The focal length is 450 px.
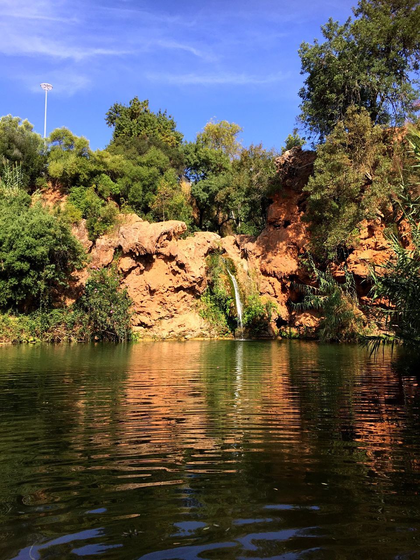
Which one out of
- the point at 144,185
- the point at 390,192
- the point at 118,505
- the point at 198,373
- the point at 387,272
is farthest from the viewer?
the point at 144,185

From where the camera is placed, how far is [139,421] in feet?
20.9

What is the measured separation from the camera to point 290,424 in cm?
618

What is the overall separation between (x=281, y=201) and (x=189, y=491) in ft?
94.5

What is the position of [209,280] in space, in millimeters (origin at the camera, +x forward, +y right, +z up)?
(29547, -14, -43)

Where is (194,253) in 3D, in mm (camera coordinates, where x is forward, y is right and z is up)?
(28812, -1028, 1676)

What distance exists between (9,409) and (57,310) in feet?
66.6

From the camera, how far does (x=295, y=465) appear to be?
4371mm

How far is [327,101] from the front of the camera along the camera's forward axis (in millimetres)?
28031

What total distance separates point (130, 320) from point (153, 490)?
24.2 metres

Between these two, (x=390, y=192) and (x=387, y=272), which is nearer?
(x=387, y=272)

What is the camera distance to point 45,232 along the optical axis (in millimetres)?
25609

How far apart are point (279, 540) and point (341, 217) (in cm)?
2327

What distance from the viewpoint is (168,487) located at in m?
3.76

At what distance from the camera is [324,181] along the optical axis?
24500 millimetres

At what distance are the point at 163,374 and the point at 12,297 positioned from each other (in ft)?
56.4

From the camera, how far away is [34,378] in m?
10.7

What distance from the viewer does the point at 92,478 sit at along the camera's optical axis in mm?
4035

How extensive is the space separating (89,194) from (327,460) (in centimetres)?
3160

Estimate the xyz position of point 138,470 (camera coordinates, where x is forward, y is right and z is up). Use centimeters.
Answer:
(423, -68, -180)

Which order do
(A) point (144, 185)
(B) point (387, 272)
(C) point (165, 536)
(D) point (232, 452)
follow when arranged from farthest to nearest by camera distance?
1. (A) point (144, 185)
2. (B) point (387, 272)
3. (D) point (232, 452)
4. (C) point (165, 536)

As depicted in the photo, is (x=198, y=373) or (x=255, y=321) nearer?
(x=198, y=373)

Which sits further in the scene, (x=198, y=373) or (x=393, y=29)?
(x=393, y=29)
